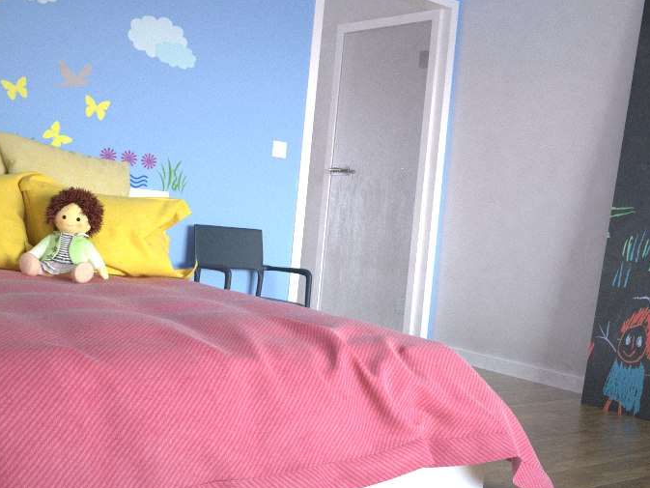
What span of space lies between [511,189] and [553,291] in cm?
64

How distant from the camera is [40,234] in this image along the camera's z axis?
3102 mm

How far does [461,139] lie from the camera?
5.04 m

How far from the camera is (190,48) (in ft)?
13.4

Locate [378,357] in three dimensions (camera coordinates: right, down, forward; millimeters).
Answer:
(133, 282, 2125)

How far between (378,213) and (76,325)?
3608 mm

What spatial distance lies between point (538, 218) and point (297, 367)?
2864mm

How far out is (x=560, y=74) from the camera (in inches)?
176

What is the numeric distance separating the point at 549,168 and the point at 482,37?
3.16 feet

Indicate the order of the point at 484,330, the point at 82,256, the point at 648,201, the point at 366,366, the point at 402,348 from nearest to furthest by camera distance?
the point at 366,366 → the point at 402,348 → the point at 82,256 → the point at 648,201 → the point at 484,330

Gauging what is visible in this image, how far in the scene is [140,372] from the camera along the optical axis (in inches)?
69.3

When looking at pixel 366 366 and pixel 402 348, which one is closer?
pixel 366 366

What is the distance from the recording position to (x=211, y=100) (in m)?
4.15

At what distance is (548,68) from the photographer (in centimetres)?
455

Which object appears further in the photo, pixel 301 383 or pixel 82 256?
pixel 82 256

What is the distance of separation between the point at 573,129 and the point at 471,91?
0.80 metres

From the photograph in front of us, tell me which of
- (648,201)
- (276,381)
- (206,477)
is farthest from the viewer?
(648,201)

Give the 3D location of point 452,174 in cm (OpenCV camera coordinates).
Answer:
(76, -42, 508)

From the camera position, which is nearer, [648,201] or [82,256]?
[82,256]

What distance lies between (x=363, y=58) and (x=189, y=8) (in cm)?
177

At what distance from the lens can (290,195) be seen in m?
4.47

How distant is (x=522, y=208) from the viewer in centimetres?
463

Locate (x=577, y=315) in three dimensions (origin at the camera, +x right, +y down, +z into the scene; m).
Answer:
(1.29, 0.37, 4.30)
